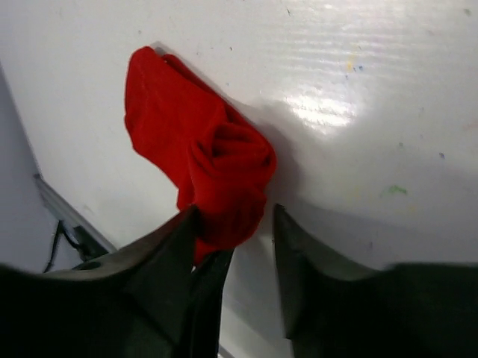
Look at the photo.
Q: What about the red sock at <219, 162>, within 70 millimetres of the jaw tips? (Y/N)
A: Y
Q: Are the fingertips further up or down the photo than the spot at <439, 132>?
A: down
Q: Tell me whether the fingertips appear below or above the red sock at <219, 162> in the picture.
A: below
